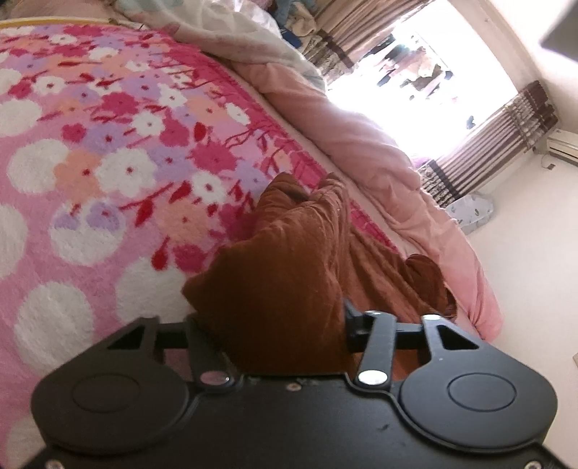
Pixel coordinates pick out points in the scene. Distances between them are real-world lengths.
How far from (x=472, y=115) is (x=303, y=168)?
3048 millimetres

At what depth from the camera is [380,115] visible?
2.709 m

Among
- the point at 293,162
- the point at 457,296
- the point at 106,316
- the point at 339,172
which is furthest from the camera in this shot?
the point at 457,296

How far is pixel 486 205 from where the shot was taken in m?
2.106

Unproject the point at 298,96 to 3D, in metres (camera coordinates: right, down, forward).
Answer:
(0.009, -0.331, 0.587)

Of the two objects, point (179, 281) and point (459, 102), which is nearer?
point (179, 281)

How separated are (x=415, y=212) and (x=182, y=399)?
83.9 centimetres

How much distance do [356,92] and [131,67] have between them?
2974mm

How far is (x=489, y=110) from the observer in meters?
2.004

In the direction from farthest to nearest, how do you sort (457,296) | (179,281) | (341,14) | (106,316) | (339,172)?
1. (341,14)
2. (457,296)
3. (339,172)
4. (179,281)
5. (106,316)

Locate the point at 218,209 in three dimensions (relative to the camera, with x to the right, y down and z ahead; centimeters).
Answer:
(-6.3, -2.1, 21.7)

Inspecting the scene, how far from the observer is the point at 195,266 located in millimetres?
167

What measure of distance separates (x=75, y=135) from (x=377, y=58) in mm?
3087

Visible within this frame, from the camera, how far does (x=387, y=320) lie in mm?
94

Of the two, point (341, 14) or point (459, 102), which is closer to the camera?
point (341, 14)

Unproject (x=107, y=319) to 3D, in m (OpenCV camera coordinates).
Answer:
(-0.092, 0.042, 0.103)

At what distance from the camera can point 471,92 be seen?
228.1 centimetres

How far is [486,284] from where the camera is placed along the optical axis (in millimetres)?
856

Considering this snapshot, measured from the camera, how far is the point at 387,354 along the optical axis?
0.231 feet

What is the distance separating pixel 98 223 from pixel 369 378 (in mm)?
155

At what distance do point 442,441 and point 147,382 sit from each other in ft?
0.225

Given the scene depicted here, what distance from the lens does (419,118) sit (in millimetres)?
2591

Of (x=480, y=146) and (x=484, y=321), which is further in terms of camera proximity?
(x=480, y=146)
